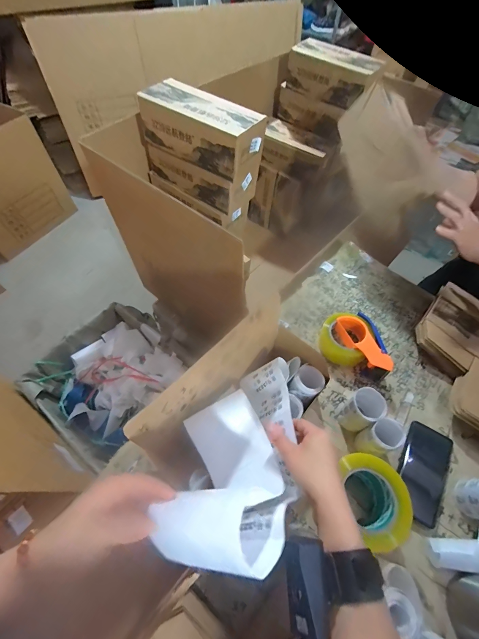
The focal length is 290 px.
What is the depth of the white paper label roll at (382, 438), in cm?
50.9
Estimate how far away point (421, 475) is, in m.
0.516
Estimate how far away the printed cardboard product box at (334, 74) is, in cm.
102.2
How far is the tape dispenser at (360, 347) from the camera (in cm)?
62.9
